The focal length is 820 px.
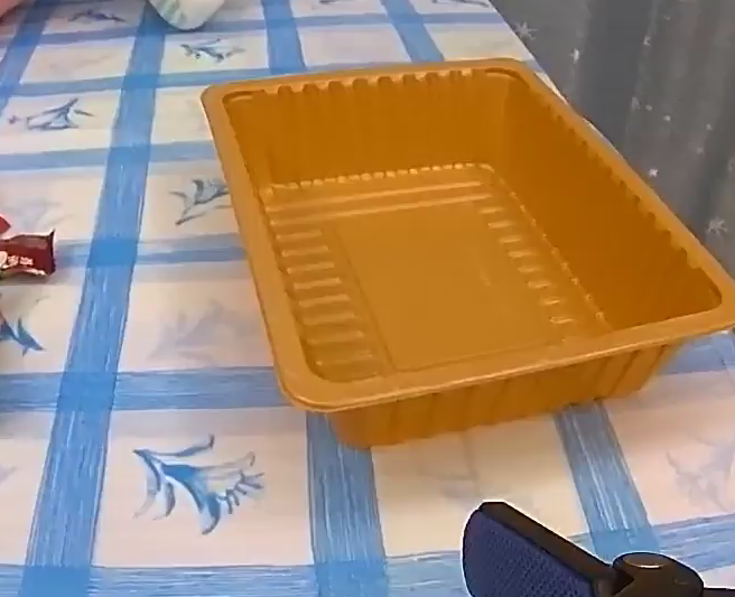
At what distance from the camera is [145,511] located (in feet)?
1.077

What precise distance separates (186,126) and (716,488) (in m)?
0.412

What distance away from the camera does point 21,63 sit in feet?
2.130

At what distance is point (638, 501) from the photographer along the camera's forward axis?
346mm

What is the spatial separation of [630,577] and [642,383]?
1.017 feet

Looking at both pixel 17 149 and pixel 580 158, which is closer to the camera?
pixel 580 158

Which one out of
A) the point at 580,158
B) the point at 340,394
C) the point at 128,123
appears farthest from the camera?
the point at 128,123

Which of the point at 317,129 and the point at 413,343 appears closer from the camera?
the point at 413,343

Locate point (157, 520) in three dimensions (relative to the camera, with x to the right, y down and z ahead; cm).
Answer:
(-8.3, 9.1, 32.5)

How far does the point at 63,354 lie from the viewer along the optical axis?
395 mm

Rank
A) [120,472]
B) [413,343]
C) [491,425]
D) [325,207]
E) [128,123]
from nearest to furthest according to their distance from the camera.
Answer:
[120,472] < [491,425] < [413,343] < [325,207] < [128,123]

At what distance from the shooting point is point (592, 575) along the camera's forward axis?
0.328ft

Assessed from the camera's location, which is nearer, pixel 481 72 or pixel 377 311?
pixel 377 311

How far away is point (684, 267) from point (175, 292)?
0.259m

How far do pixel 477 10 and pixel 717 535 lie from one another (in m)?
0.568

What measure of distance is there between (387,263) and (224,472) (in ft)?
0.537

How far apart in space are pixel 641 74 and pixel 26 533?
111.4 cm

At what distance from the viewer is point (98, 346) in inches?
15.77

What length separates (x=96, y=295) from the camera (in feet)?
1.410

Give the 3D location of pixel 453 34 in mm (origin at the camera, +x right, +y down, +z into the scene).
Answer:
(81, -229, 710)

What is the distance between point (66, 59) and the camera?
2.151ft

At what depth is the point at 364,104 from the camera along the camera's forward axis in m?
0.510

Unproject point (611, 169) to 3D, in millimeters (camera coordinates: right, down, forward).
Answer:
(132, -67, 433)
